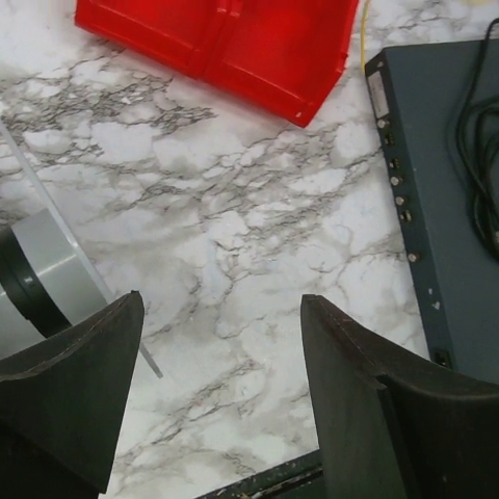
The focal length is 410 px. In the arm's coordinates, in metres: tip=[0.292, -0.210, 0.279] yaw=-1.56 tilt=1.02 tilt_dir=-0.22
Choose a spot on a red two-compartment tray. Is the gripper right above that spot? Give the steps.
Red two-compartment tray: pixel (277, 52)
Going straight down, the gripper lands at: (140, 299)
Gap right in the picture ~ 0.139 m
Gap up in the picture ~ 0.271 m
Picture right, in the arm's axes = (cos(yaw), sin(yaw)) = (cos(-1.56), sin(-1.56)) = (0.011, -1.000)
Picture up, in the arm's axes = (-sin(yaw), cos(yaw)) = (1.000, 0.011)
Move = gap right * picture right + gap up * picture up = 0.139 * (0.011, -1.000) + 0.271 * (1.000, 0.011) = (0.273, -0.136) m
Target = tip + move = (0.292, -0.210) + (0.273, -0.136) = (0.565, -0.346) m
Distance to move = sqrt(0.273**2 + (-0.136)**2) = 0.305 m
Lined up (within 0.02 m)? 0.305 >= 0.02, so no
